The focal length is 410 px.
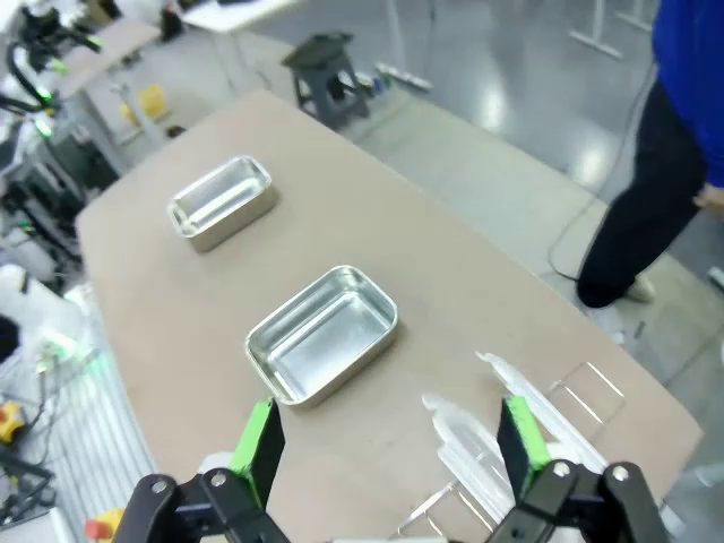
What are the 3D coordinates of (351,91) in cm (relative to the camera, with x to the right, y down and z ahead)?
(-1.5, -110.8, 218.7)

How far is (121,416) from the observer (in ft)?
2.473

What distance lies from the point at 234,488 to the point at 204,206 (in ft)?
2.738

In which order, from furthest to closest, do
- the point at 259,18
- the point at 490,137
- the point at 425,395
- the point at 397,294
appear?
the point at 490,137 > the point at 259,18 > the point at 397,294 > the point at 425,395

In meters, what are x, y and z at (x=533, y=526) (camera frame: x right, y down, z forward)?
(0.040, 0.054, 0.075)

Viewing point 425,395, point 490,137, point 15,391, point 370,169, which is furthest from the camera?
point 490,137

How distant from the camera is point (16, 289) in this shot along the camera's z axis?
65.1cm

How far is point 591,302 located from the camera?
47.61 inches

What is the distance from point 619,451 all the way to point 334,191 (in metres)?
0.598

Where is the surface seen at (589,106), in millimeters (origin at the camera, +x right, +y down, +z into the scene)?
(1248, -940, 1794)

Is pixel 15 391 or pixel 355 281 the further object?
pixel 15 391

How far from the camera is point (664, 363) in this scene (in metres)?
1.084

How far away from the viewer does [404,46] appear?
250.3cm

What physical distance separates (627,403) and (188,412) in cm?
60.2

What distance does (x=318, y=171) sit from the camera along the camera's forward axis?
0.767 metres

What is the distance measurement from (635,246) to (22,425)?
1.670 metres

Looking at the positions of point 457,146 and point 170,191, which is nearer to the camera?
point 170,191

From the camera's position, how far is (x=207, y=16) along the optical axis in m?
1.639

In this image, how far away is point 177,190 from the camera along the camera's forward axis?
921mm

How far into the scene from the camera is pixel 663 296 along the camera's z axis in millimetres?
1198

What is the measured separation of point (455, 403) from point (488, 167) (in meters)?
1.565

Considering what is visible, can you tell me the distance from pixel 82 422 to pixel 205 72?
3.234 meters
